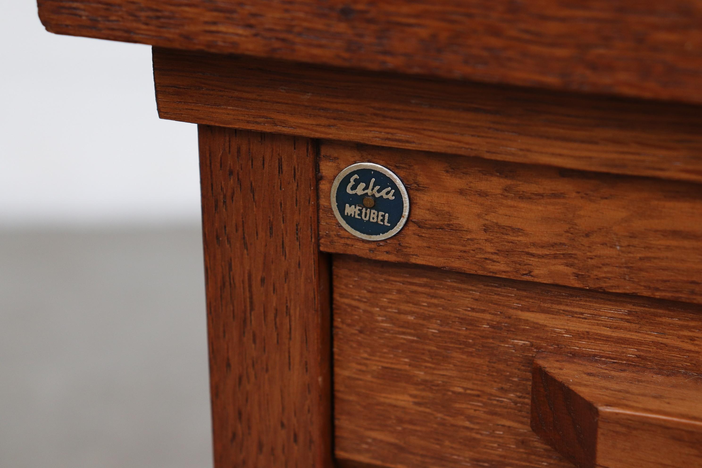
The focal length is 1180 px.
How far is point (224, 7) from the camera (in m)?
0.276
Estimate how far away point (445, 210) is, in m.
0.306
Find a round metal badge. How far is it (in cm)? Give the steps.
Location: (370, 201)
Edges: (339, 173), (401, 229)
Size in pixels = sqrt((401 - 339)^2 + (229 - 173)^2) = 84 px
Physical size: about 2.2 cm
Distance from the camera = focal length * physical size / size in pixels = 1180 * 2.2 / 84 = 30.9 cm
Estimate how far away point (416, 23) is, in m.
0.266
